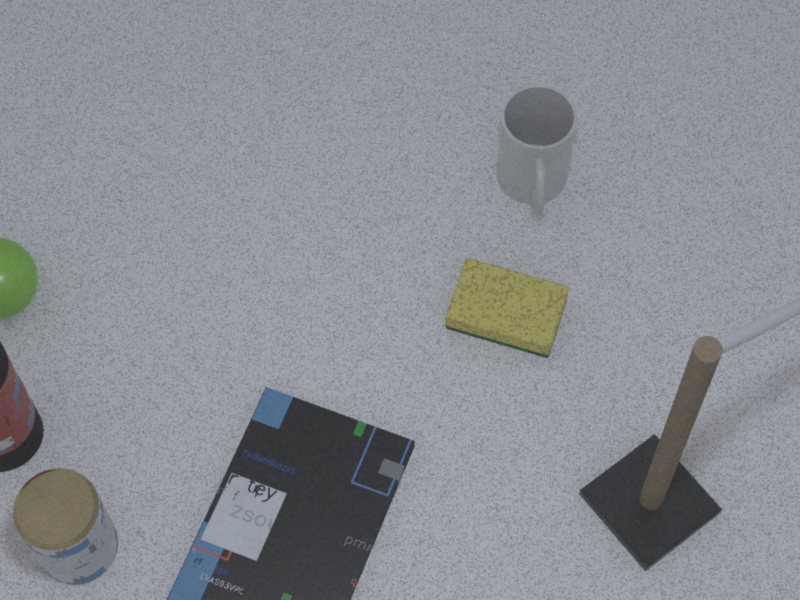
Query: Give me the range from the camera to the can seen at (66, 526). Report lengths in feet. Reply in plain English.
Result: Its depth is about 4.6ft.
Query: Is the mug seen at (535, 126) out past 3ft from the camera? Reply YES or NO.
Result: YES
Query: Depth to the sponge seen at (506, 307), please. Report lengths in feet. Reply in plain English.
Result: About 5.2ft from the camera.
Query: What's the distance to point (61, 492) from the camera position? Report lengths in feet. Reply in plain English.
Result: I'd estimate 4.7ft.
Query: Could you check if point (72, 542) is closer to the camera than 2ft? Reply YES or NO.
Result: NO
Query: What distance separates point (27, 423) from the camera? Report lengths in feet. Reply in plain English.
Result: Estimated at 4.9ft.
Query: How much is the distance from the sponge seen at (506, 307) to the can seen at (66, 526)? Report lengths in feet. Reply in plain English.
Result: I get 1.5ft.
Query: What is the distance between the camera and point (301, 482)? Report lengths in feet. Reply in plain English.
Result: 5.0ft or so.
